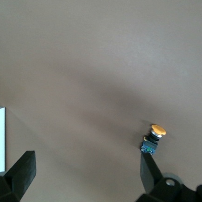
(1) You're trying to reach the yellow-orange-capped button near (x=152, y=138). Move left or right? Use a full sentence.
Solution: In this image, the yellow-orange-capped button near (x=152, y=138) sits on the gripper's right.
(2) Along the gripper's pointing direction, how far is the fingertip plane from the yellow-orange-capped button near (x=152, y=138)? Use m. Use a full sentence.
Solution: The forward offset of the yellow-orange-capped button near (x=152, y=138) from the gripper's fingertips along the tool axis is 0.288m.
